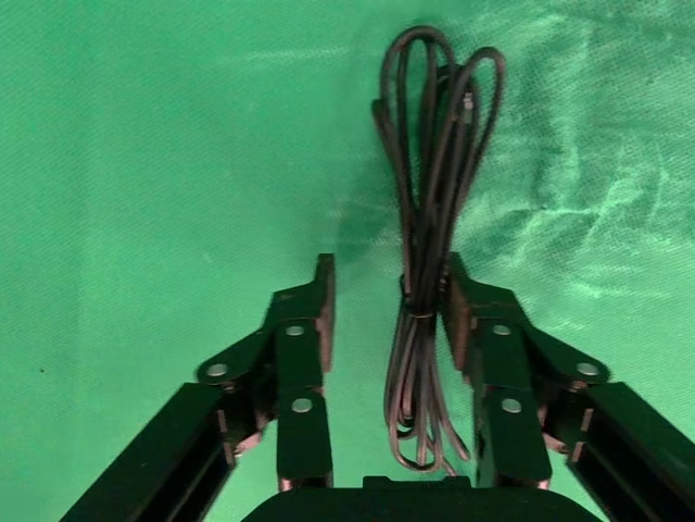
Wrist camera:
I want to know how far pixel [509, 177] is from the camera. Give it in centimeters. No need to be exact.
16 cm.
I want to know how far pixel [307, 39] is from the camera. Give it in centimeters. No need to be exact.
15 cm.
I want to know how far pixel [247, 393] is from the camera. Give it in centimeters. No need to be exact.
11 cm.
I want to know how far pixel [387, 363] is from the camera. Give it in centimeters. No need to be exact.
19 cm.
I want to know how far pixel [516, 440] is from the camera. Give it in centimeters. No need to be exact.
9 cm.
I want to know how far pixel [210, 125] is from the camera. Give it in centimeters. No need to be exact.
16 cm.
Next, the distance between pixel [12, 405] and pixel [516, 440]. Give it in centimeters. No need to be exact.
21 cm.
